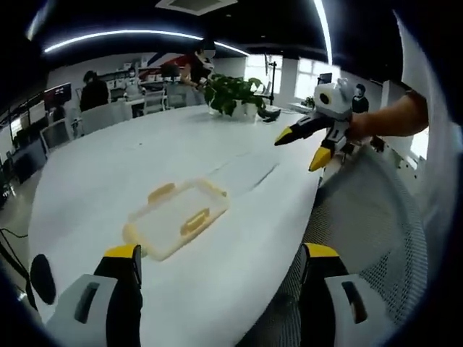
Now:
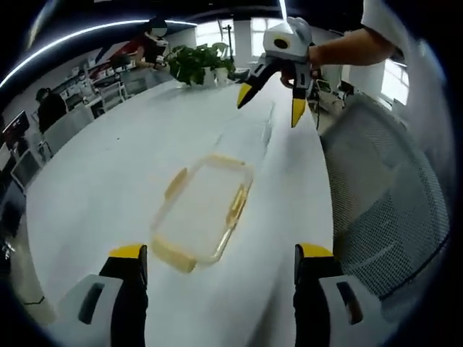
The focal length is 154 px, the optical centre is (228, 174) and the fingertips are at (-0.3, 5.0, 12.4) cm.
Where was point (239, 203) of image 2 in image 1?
[199, 222]
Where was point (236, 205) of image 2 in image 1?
[192, 222]
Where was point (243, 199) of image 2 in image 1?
[206, 220]
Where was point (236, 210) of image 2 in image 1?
[192, 227]
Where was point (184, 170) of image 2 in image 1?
[171, 185]
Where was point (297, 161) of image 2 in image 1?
[279, 205]
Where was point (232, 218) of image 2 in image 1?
[189, 232]
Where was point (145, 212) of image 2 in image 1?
[131, 206]
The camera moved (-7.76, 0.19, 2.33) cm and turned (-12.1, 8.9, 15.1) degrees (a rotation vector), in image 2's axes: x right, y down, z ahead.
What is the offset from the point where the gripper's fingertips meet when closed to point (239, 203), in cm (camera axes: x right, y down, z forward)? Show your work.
In image 1: (199, 222)
Lens distortion: small
Without the rotation = (199, 222) rotated by (12.1, -8.9, -15.1) degrees = (185, 198)
Parallax in x = 185 - 239 = -54 px
Pixels from centre = 185 - 228 = -43 px
Depth = (focal length * move right - pixels from centre * move ahead) / parallax = (154 * (-7.76) - (-43) * 2.33) / (-54) = (-1195.04 - (-100.19)) / (-54) = -1094.85 / (-54) = 20.3 cm
Right of the camera = (x - centre x) * depth / focal length = (239 - 228) * 20.3 / 154 = 1.5 cm
Down from the camera = (y - centre y) * depth / focal length = (203 - 174) * 20.3 / 154 = 3.8 cm
From the fingertips = (right, down, depth) - fingertips = (1.5, 3.8, 20.3) - (-0.3, 5.0, 12.4) = (1.8, -1.2, 7.9) cm
Between the fingers? no
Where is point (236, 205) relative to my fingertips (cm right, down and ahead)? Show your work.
In image 1: (192, 222)
Lens distortion: small
Without the rotation = (192, 222) rotated by (12.1, -8.9, -15.1) degrees = (178, 200)
Parallax in x = 178 - 236 = -58 px
Pixels from centre = 178 - 228 = -50 px
Depth = (focal length * move right - pixels from centre * move ahead) / parallax = (154 * (-7.76) - (-50) * 2.33) / (-58) = (-1195.04 - (-116.5)) / (-58) = -1078.54 / (-58) = 18.6 cm
Right of the camera = (x - centre x) * depth / focal length = (236 - 228) * 18.6 / 154 = 1.0 cm
Down from the camera = (y - centre y) * depth / focal length = (205 - 174) * 18.6 / 154 = 3.7 cm
From the fingertips = (right, down, depth) - fingertips = (1.0, 3.7, 18.6) - (-0.3, 5.0, 12.4) = (1.3, -1.3, 6.2) cm
Between the fingers? no
